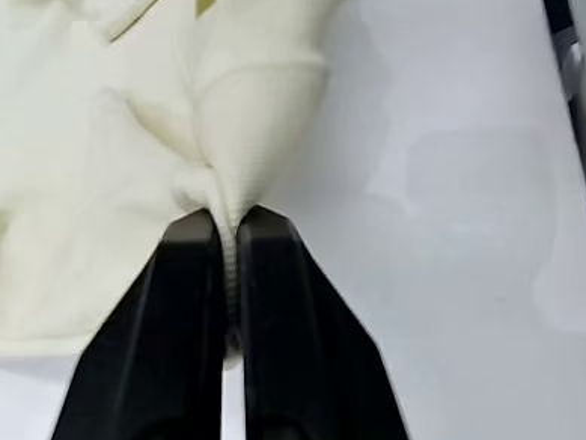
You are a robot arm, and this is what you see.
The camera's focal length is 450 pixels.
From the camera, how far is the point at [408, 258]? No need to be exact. 0.18 metres
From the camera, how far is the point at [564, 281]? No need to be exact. 0.16 metres
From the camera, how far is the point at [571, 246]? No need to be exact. 0.16 metres
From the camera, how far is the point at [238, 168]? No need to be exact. 0.09 metres
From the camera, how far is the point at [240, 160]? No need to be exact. 0.09 metres
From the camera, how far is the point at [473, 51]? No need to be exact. 0.20 metres
